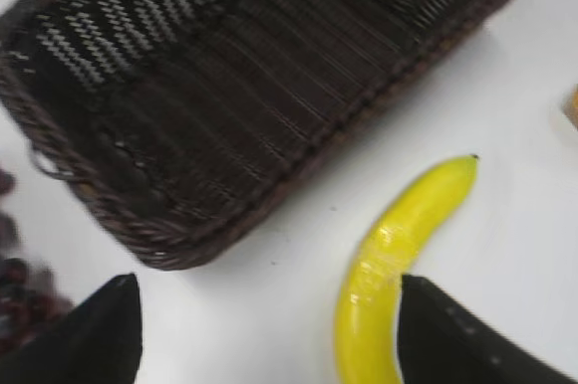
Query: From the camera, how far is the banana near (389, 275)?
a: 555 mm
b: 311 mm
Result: b
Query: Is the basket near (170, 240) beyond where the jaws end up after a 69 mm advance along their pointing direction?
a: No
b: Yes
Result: b
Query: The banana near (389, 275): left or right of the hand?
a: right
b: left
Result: a
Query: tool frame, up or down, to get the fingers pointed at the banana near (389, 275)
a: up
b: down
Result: b
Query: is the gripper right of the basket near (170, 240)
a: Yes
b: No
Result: a
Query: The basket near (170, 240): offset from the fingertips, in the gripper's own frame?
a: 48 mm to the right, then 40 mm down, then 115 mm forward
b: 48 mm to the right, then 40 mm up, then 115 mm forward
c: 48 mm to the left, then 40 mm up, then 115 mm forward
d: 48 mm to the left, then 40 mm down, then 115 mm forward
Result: d
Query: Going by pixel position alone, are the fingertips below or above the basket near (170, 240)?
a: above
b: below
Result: b
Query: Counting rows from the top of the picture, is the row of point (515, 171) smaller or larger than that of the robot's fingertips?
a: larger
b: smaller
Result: b
